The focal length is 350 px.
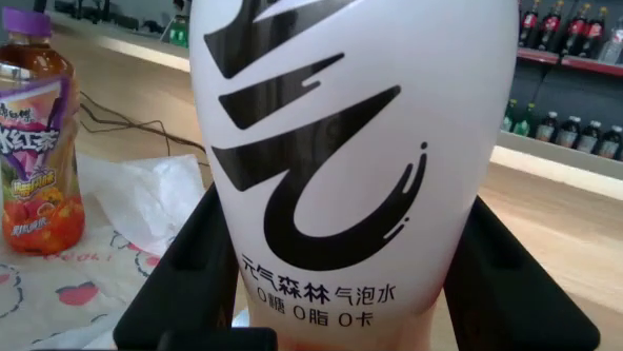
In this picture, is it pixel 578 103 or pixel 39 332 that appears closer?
pixel 39 332

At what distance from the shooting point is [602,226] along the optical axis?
1.405 feet

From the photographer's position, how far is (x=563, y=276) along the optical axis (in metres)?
0.467

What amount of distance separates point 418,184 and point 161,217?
1.227 feet

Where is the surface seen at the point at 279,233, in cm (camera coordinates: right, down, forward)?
(-0.6, 1.2, 7.1)

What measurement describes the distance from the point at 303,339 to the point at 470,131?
6.3 centimetres

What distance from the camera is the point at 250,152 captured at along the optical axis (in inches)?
2.53

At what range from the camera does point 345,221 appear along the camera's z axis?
6.7 cm

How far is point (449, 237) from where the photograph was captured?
78 millimetres

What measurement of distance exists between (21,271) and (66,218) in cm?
5.7

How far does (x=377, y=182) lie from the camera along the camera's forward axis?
0.207ft

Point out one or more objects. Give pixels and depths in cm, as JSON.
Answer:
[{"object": "red tea bottle", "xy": [36, 148], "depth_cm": 29.7}]

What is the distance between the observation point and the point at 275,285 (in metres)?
0.080

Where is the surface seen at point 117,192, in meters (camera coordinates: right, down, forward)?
(-0.231, 0.020, 0.412)

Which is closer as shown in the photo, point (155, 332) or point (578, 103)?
point (155, 332)

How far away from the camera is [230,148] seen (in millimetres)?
67

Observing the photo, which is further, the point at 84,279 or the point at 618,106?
the point at 618,106

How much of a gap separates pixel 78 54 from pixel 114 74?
0.109 m
